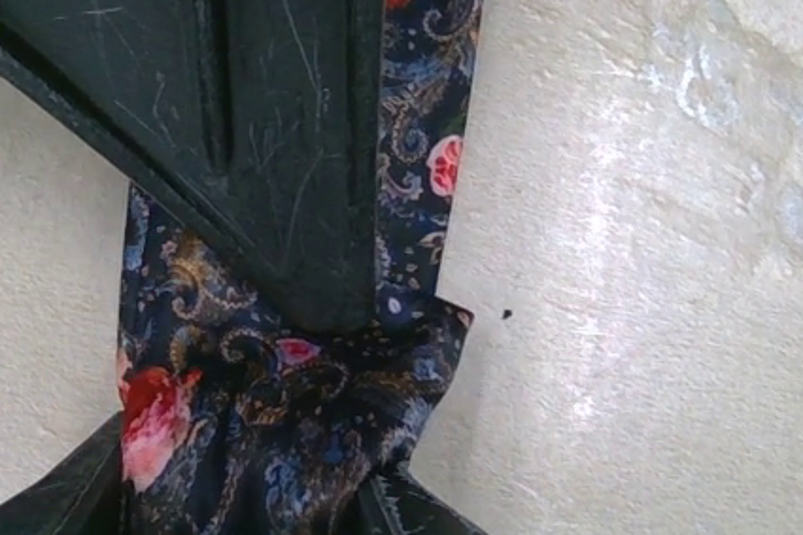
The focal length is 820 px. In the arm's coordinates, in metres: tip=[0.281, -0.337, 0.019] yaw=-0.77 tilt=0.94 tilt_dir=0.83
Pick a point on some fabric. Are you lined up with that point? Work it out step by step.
Fabric: at (273, 409)
Where the gripper would land if lowered straight down: (245, 432)
Error right in the picture: about 0.006 m
Error up in the picture: about 0.005 m
Picture right, in the arm's axes = (cos(yaw), sin(yaw)) = (cos(-0.77), sin(-0.77)) = (0.718, -0.696)
Picture up, in the arm's axes = (-sin(yaw), cos(yaw)) = (0.696, 0.718)
Move = error right * picture right + error up * picture up = 0.006 * (0.718, -0.696) + 0.005 * (0.696, 0.718) = (0.008, -0.001) m
Goal = tip + move = (0.281, -0.337) + (0.008, -0.001) = (0.289, -0.338) m
Distance to move = sqrt(0.008^2 + (-0.001)^2) = 0.008 m
Lined up (within 0.02 m)? 0.008 < 0.02, so yes
